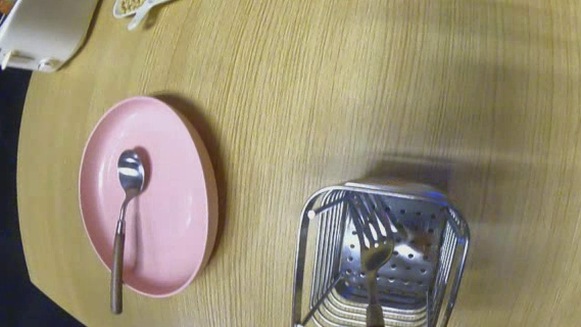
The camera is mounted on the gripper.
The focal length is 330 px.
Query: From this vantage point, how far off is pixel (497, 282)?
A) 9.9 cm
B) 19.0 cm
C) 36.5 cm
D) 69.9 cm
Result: B)
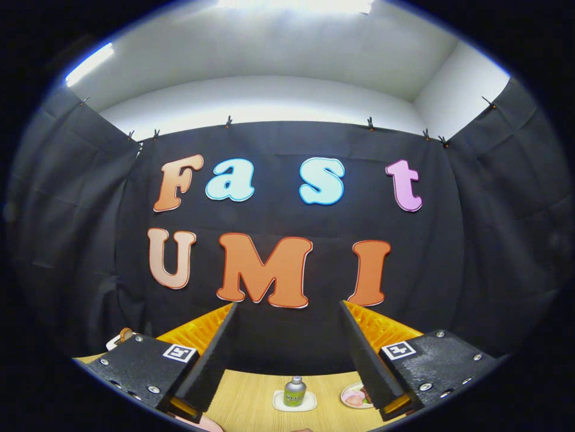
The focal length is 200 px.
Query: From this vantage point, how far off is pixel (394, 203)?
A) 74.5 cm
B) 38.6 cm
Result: A)
